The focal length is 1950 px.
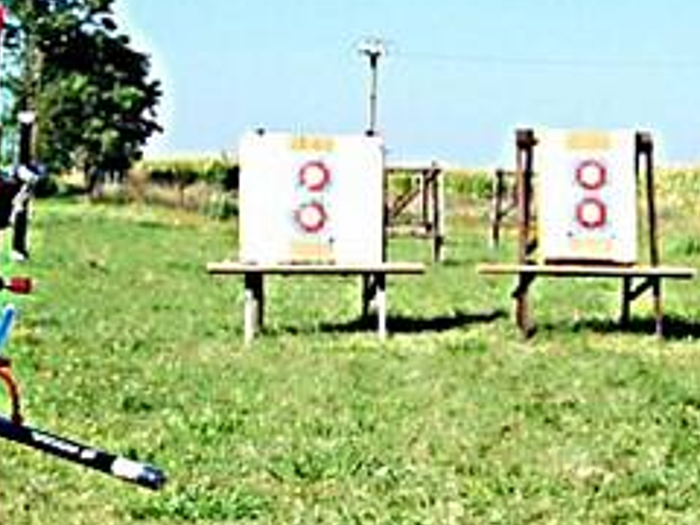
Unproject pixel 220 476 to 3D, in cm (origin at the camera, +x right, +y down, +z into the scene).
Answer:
(-49, 81, 737)

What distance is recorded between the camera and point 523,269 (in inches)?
485

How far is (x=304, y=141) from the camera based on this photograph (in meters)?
13.7

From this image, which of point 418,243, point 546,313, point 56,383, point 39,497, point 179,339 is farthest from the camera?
point 418,243

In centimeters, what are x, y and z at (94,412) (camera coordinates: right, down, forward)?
(-119, 70, 907)

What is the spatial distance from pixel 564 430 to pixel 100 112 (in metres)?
45.4

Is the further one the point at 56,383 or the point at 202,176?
the point at 202,176

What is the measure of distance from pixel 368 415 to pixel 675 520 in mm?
2550

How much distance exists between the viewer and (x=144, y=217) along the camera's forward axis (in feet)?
120

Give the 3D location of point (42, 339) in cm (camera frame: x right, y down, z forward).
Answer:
(-192, 48, 1214)

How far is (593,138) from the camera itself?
13.5 metres

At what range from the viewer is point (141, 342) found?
12168 mm

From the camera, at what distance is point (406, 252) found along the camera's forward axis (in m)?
25.8

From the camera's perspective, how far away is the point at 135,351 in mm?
11693

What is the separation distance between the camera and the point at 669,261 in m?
24.5

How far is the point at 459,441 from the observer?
8388 millimetres

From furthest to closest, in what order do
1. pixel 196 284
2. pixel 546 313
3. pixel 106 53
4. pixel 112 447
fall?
pixel 106 53
pixel 196 284
pixel 546 313
pixel 112 447

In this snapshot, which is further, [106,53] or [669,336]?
[106,53]

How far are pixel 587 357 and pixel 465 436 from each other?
327 centimetres

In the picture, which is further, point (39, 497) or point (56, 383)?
point (56, 383)

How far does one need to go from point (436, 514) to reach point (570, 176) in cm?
682

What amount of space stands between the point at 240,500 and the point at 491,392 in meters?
3.38

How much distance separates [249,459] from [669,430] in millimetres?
2032
